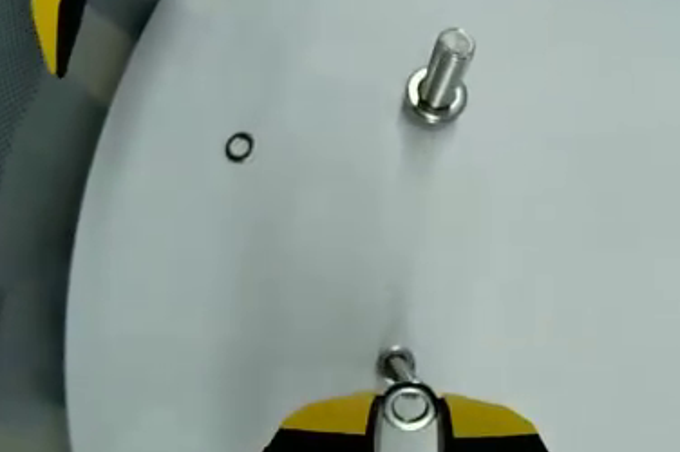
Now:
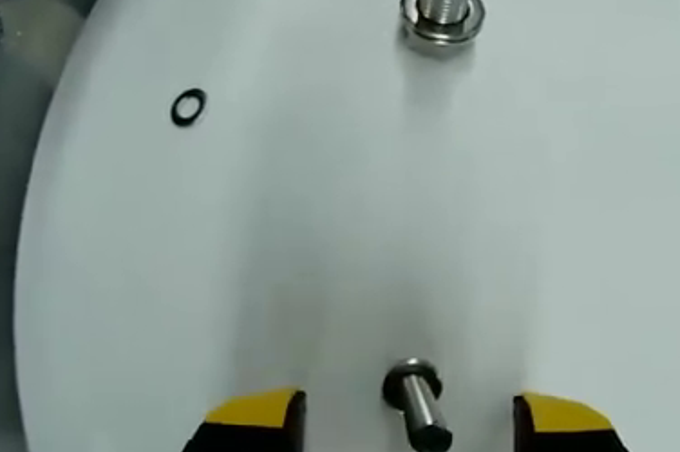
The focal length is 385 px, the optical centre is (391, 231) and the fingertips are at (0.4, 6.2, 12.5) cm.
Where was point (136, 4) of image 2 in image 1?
[186, 40]
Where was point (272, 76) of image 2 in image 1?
[305, 130]
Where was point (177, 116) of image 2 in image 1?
[230, 153]
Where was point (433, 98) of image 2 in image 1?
[423, 160]
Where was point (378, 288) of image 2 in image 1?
[374, 298]
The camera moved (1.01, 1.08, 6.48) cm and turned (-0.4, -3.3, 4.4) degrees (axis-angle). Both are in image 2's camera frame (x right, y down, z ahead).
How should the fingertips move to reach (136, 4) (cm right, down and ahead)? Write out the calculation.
Same point in image 1: (186, 40)
Lens distortion: too large to triangulate
Depth by eye ≈ 16.3 cm
Right of the camera ≈ -15.3 cm
Down from the camera ≈ -13.7 cm
From the fingertips = (right, down, depth) − fingertips = (-15.3, -13.7, 16.3) − (0.4, 6.2, 12.5) = (-15.7, -19.9, 3.8) cm
Would closing now pinch that exact spot? no
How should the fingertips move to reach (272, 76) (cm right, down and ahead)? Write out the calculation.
Same point in image 1: (305, 130)
Lens distortion: too large to triangulate
Depth by eye ≈ 15.2 cm
Right of the camera ≈ -5.2 cm
Down from the camera ≈ -6.7 cm
From the fingertips = (right, down, depth) − fingertips = (-5.2, -6.7, 15.2) − (0.4, 6.2, 12.5) = (-5.6, -12.9, 2.7) cm
Would closing now pinch that exact spot? no
